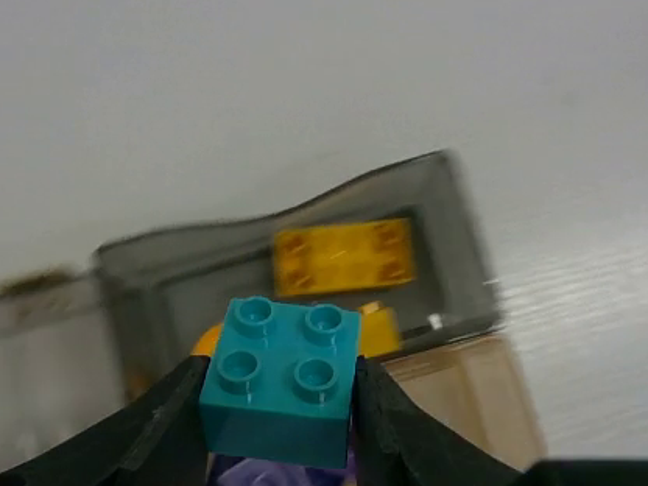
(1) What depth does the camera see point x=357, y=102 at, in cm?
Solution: 33.8 cm.
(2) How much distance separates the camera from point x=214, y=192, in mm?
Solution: 327 mm.
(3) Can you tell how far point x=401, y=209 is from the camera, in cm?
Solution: 32.2 cm.
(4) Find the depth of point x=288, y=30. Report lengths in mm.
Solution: 346 mm.
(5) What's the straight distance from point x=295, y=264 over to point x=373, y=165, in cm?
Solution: 7.3 cm.
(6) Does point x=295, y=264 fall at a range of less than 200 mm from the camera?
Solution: No.
